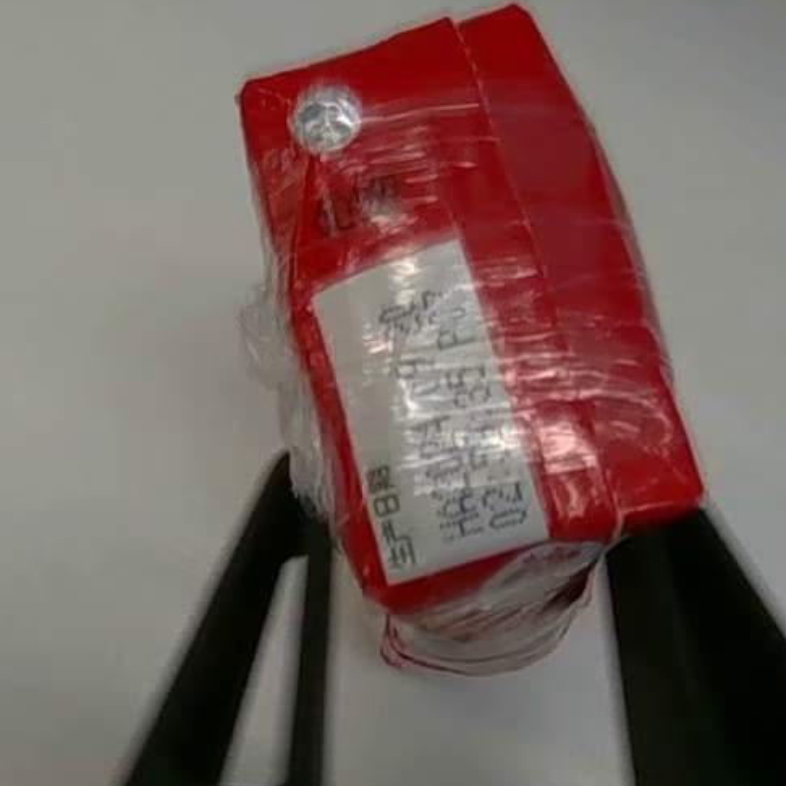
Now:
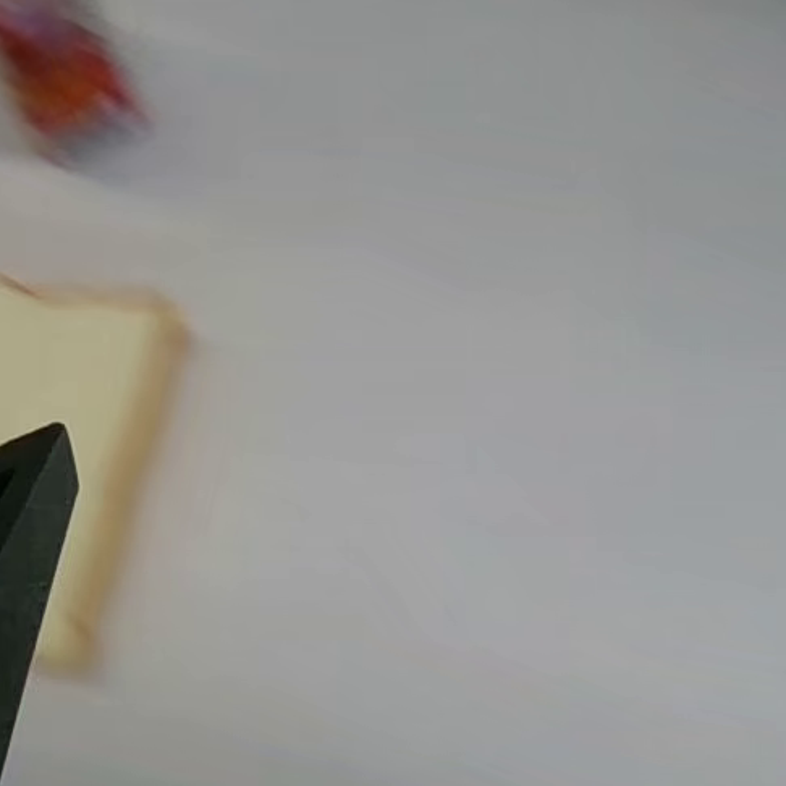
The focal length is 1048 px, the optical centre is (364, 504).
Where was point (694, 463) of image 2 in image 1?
out of view
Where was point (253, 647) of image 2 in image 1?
out of view
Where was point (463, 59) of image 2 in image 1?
out of view
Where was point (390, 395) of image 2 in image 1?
out of view
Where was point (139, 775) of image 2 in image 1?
out of view
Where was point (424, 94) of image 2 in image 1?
out of view
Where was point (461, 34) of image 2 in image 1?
out of view
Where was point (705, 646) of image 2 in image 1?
out of view
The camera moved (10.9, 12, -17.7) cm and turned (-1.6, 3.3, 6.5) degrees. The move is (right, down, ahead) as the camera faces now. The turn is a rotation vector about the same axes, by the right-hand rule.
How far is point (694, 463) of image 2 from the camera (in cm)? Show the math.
Match in image 1: out of view, so can't triangulate
Estimated depth ≈ 34.6 cm
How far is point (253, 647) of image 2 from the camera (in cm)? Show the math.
Match in image 1: out of view, so can't triangulate
Estimated depth ≈ 32.8 cm
